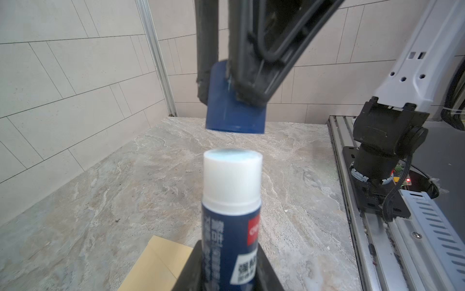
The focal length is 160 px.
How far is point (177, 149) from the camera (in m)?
0.557
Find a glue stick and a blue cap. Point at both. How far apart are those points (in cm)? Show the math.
Glue stick: pixel (231, 200), depth ~ 5.6 cm
Blue cap: pixel (231, 115), depth ~ 6.2 cm
Gap across the image ~ 2.9 cm
Depth gap = 6.2 - 5.6 = 0.6 cm
Distance = sqrt(gap across the image**2 + depth gap**2) = sqrt(2.9**2 + 0.6**2) = 3.0 cm
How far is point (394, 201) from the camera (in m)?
0.293
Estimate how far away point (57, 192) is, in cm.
45.3
